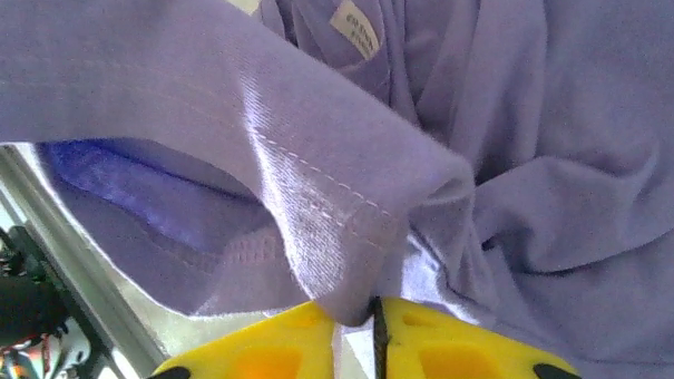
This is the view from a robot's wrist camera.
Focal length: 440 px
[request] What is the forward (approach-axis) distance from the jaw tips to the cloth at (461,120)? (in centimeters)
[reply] 10.4 centimeters
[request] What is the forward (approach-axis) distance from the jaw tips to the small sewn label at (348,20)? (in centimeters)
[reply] 16.3 centimeters
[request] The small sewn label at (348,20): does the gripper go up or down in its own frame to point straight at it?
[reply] Up
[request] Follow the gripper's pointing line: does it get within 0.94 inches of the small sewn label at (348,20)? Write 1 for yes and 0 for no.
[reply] 0
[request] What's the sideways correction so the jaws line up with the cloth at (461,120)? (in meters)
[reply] Right: 0.044 meters
